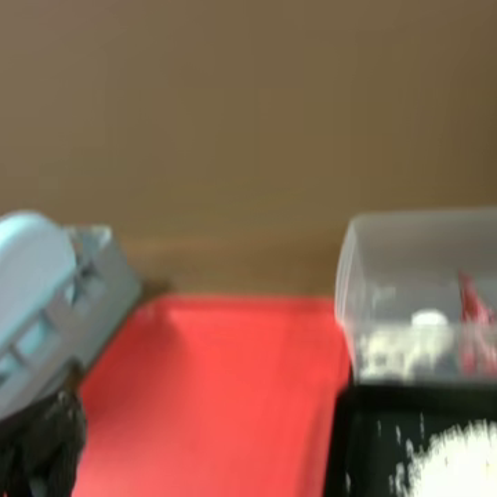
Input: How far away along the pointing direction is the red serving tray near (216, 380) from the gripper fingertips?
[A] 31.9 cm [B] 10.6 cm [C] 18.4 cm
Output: [A]
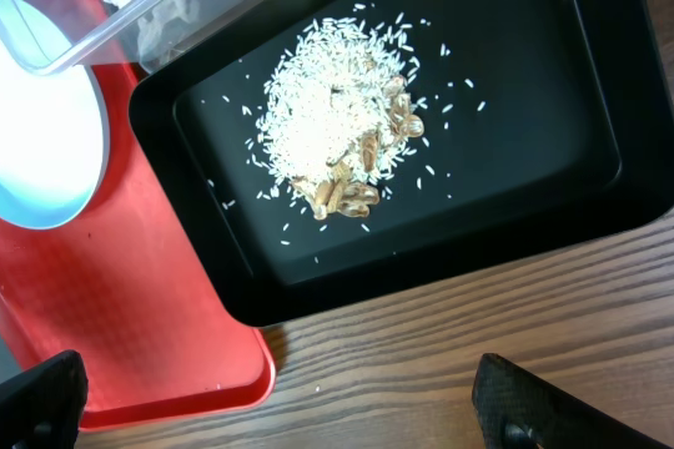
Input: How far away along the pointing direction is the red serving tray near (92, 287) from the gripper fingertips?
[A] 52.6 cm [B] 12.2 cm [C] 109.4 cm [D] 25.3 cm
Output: [D]
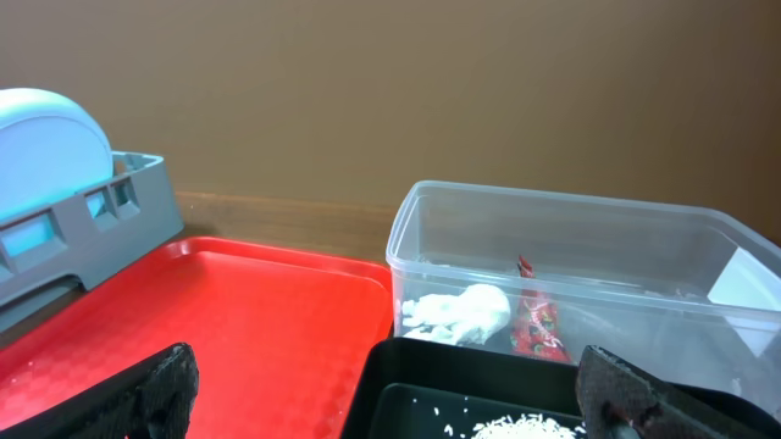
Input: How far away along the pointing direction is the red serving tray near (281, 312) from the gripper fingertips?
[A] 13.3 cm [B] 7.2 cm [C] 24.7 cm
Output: [C]
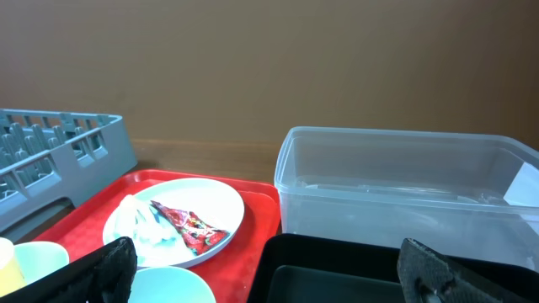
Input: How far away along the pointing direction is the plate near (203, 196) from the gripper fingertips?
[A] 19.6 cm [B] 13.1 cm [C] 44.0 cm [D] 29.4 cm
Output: [D]
